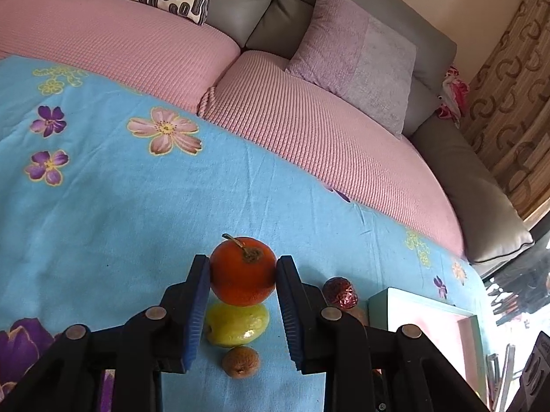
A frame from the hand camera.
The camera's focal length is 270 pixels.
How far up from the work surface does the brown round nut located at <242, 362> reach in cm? 1.8
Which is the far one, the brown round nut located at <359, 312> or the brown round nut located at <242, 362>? brown round nut located at <359, 312>
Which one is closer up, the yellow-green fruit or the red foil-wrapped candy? yellow-green fruit
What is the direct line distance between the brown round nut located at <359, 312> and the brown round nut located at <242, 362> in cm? 16.0
